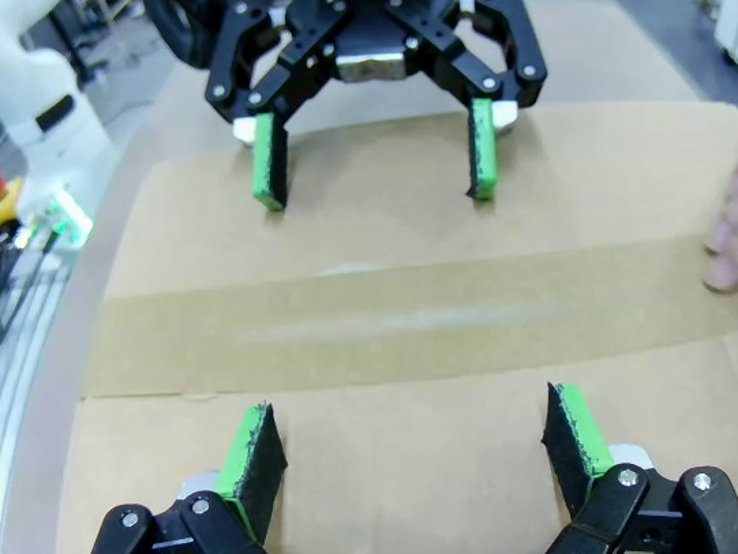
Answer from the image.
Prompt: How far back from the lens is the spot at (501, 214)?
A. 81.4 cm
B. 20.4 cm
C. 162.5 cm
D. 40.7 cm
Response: B

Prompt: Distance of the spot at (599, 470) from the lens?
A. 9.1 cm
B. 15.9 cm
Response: A

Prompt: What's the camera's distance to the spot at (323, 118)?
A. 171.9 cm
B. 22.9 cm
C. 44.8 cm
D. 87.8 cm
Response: C

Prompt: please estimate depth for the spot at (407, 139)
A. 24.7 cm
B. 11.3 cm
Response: A

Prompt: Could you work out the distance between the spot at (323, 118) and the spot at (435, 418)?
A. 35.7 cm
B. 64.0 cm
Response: A

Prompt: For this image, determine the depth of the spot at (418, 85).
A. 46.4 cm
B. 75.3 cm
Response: A

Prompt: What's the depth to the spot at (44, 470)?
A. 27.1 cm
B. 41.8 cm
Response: A

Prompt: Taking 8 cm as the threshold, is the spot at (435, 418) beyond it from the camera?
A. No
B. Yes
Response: B

